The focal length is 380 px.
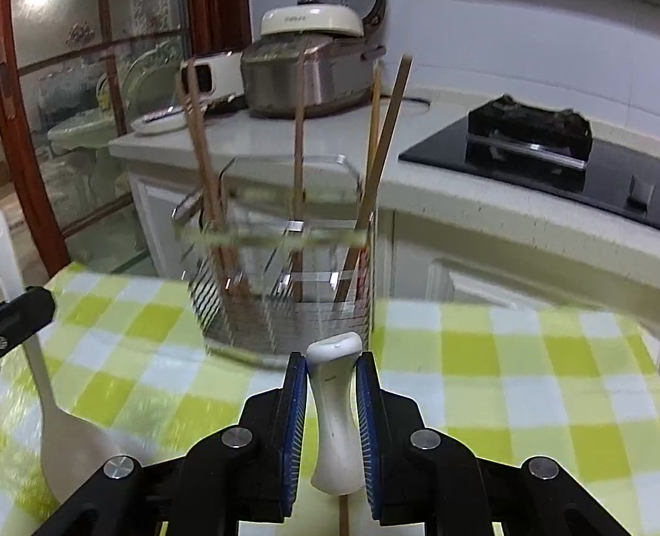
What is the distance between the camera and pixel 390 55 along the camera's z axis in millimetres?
929

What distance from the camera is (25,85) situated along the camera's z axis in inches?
26.86

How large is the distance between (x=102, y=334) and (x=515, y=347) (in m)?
0.452

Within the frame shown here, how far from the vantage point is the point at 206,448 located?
73 mm

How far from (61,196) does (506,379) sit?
45.24 inches

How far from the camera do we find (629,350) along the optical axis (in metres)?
0.319

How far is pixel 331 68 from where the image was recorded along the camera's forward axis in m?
0.718

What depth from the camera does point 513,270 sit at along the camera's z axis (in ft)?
1.451

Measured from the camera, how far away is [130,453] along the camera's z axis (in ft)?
0.860

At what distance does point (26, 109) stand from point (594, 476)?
1.273 metres

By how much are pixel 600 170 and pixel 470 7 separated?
55.4cm

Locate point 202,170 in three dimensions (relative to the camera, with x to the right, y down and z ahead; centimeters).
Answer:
(-11.0, -8.4, 31.2)

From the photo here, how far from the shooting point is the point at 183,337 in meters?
0.381

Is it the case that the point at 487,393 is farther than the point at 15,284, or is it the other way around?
the point at 487,393

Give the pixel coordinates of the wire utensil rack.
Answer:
[279,266]

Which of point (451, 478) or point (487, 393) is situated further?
point (487, 393)

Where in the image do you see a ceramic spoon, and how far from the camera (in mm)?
[336,409], 134 mm

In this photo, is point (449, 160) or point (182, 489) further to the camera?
point (449, 160)

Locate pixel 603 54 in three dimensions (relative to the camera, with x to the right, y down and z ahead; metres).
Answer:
(0.626, -0.494, 0.609)
